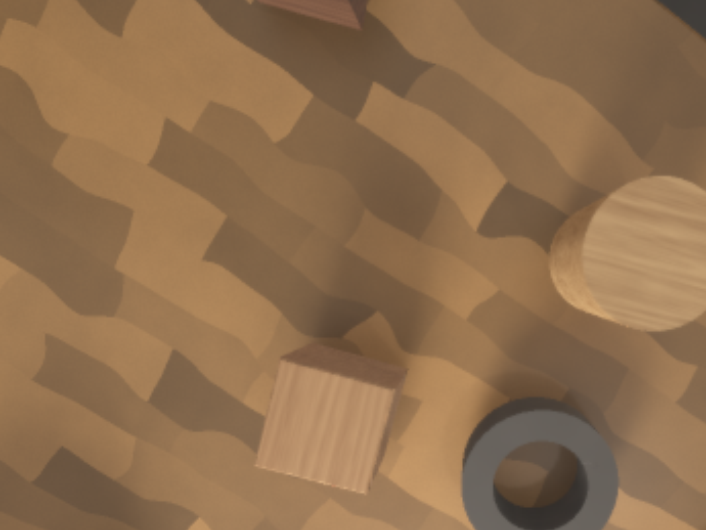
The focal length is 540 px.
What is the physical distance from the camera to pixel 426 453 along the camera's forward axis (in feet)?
0.614

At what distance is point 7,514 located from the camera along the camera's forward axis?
0.721ft

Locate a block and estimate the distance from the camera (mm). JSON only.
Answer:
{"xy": [330, 416], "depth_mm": 160}

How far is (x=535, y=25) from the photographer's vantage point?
18.1 centimetres

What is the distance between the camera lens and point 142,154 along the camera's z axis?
209 millimetres

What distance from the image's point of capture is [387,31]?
7.55 inches

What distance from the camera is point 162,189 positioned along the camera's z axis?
0.681ft

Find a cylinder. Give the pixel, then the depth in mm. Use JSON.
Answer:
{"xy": [645, 254], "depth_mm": 120}

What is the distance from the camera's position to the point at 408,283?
0.621 feet

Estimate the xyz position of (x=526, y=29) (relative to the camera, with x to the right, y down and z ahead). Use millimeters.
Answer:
(59, -74, 182)

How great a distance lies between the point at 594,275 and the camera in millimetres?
123
